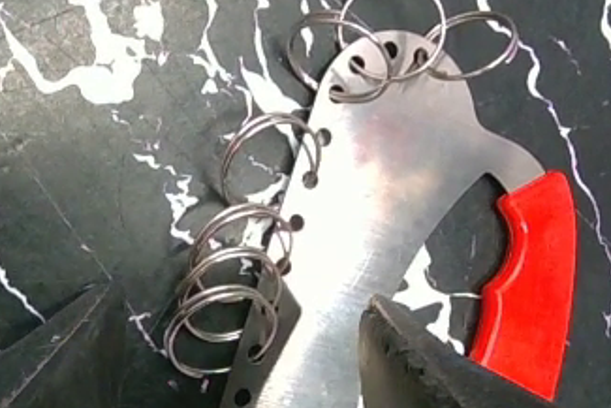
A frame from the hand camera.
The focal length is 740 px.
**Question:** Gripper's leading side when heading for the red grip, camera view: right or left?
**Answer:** right

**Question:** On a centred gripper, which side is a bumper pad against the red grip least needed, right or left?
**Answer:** left

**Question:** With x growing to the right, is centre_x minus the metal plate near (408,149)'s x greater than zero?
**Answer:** no

